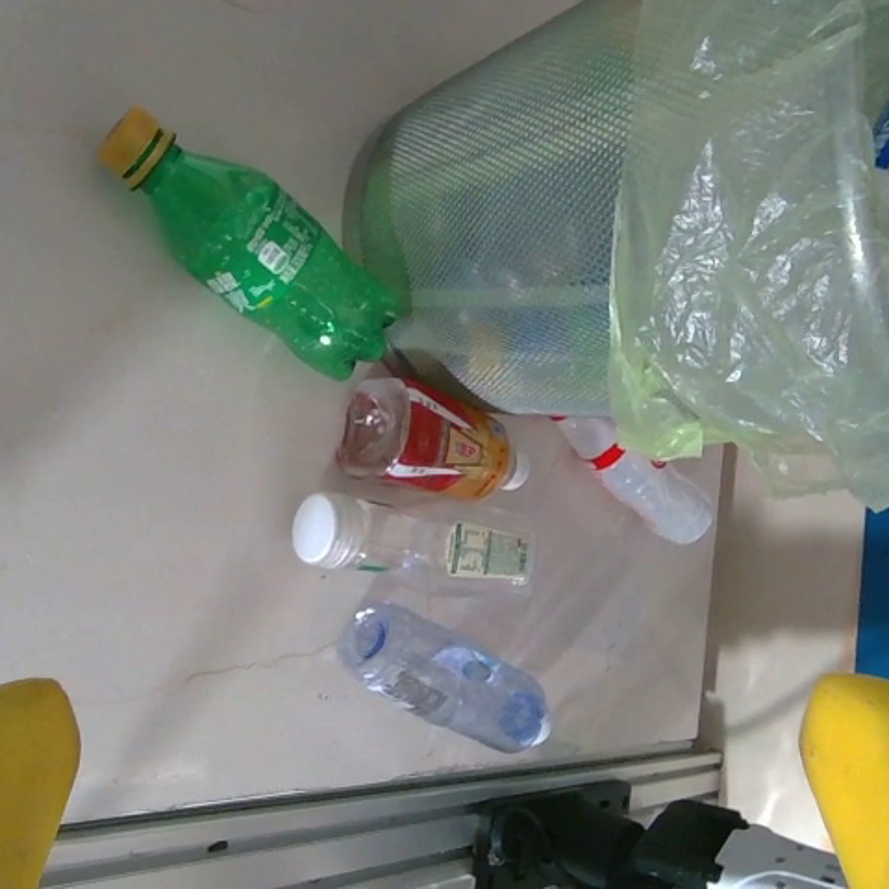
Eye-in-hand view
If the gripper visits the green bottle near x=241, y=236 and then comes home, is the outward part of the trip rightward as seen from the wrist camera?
no

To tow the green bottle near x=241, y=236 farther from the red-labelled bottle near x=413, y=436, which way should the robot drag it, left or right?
left

